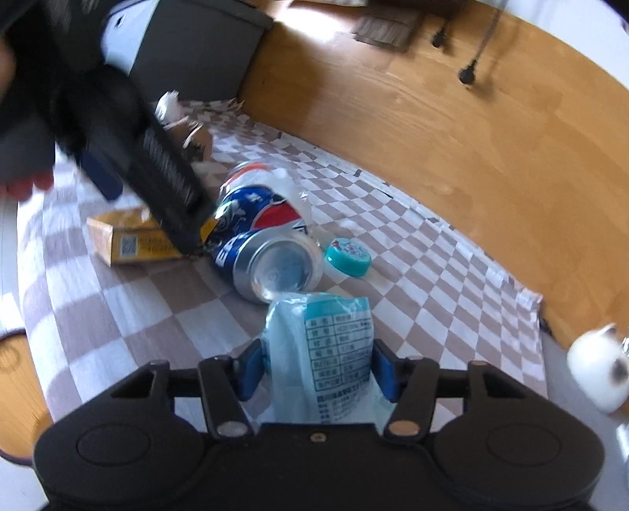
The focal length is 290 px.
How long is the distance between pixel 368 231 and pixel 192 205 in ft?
1.100

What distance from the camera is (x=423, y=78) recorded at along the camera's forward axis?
481mm

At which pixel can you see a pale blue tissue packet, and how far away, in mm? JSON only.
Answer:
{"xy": [326, 354], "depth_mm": 109}

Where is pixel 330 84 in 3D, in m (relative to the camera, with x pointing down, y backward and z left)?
(-0.451, -0.595, -0.022)

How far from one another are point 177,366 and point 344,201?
0.407 metres

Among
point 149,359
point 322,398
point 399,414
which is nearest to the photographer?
point 399,414

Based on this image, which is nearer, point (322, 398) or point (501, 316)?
point (322, 398)

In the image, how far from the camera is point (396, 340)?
0.239 m

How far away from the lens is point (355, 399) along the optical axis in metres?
0.113

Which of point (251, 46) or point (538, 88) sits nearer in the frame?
point (538, 88)

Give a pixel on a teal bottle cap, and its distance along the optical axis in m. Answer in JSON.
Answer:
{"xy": [348, 258], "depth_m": 0.294}

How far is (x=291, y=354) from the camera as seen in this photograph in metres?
0.111

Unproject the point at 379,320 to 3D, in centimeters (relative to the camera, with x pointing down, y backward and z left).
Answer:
(4.2, -25.4, -5.2)

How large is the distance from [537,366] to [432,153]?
0.435m

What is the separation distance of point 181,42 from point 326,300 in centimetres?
76.2

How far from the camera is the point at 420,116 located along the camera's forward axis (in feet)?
1.682

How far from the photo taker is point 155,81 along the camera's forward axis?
1.689 ft

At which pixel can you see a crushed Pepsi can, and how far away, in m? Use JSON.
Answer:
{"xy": [271, 252], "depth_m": 0.191}

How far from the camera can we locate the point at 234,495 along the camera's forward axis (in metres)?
0.038

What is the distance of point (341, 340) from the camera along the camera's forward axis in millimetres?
111
